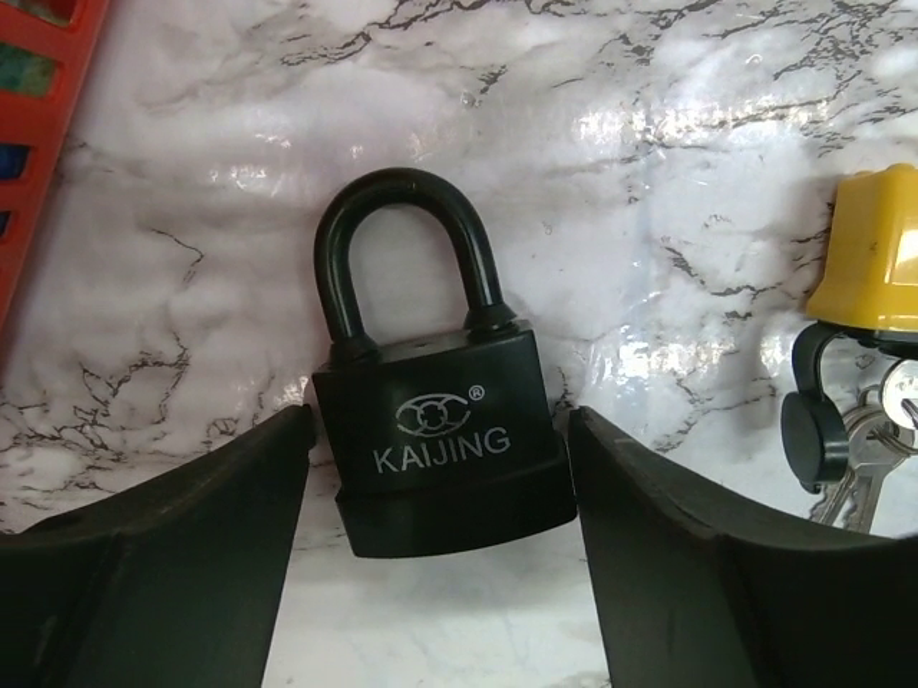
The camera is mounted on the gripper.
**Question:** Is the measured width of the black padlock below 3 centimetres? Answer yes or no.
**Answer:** no

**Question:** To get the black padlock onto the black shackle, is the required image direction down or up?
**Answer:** up

